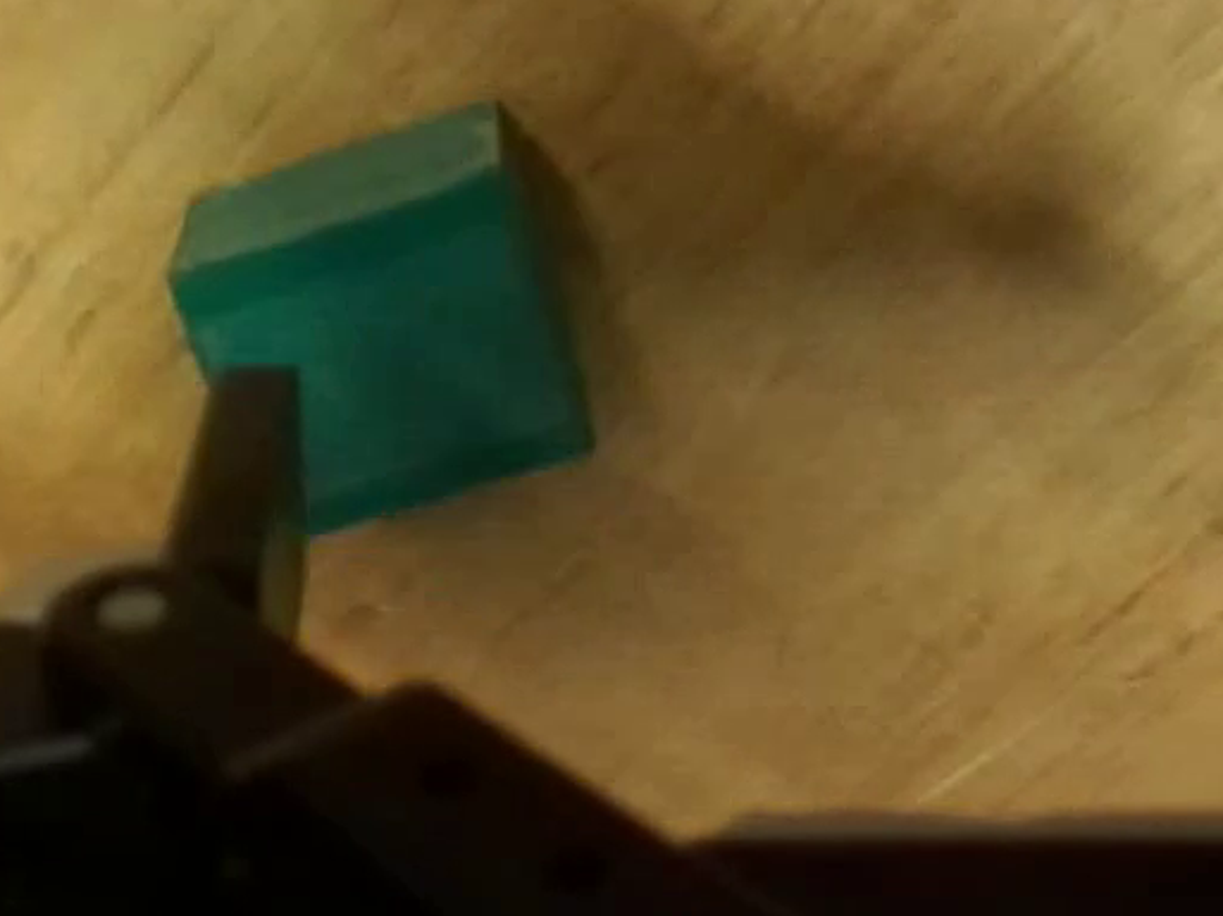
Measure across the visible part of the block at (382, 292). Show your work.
True span: about 4.4 cm
Endpoints: (336, 149), (449, 496)
Span in pixels = sqrt((449 - 336)^2 + (496 - 149)^2) = 365 px
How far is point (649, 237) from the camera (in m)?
0.22
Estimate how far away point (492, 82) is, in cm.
21.5
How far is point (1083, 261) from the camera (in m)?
0.22
